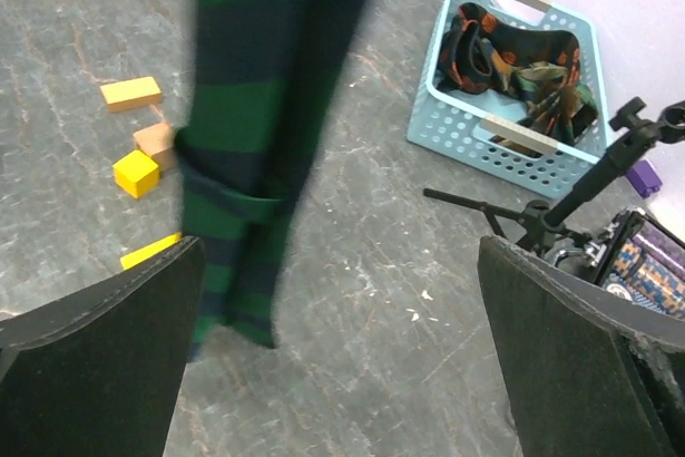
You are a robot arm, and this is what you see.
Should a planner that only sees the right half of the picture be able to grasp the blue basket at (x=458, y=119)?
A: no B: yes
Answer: B
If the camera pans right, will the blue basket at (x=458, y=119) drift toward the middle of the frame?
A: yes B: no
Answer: A
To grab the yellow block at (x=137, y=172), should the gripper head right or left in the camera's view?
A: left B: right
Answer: A
